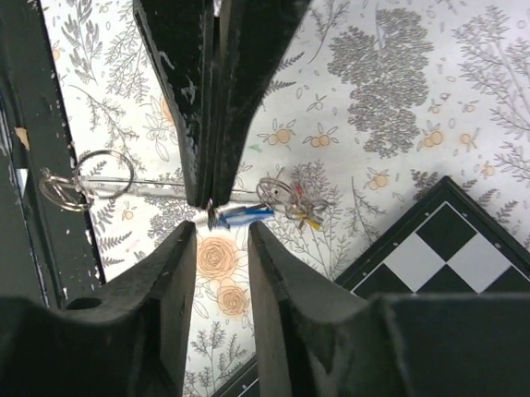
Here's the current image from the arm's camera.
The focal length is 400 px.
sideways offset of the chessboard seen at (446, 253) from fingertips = Right: 18.3 centimeters
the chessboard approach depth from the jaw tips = 8.1 centimeters
